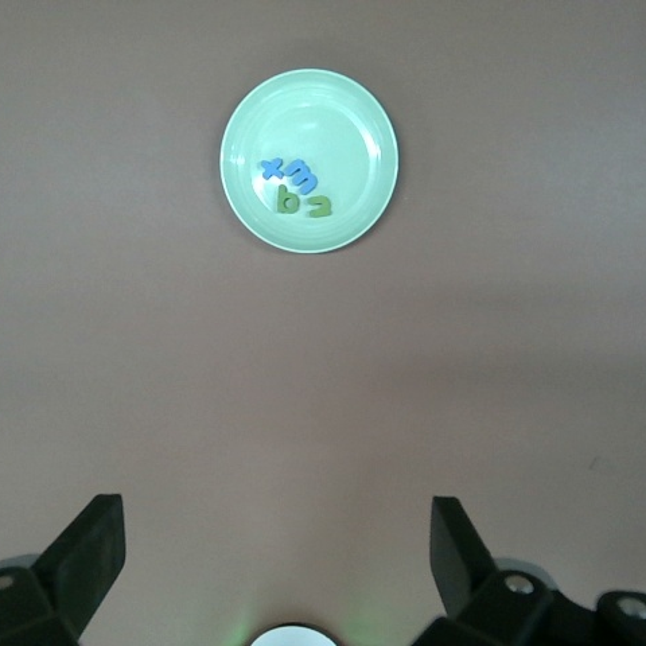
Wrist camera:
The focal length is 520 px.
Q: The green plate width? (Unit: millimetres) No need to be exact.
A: 199 millimetres
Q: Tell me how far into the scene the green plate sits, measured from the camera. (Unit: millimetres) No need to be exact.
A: 600 millimetres
